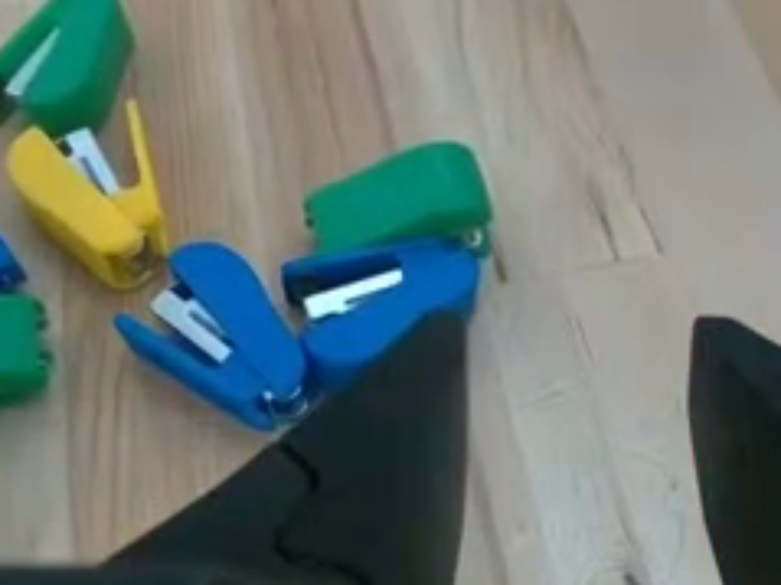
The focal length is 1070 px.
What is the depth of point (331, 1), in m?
0.28
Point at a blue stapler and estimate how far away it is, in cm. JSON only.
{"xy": [223, 351], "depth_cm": 20.6}
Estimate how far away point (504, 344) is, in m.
0.23
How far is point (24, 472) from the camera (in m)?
0.20
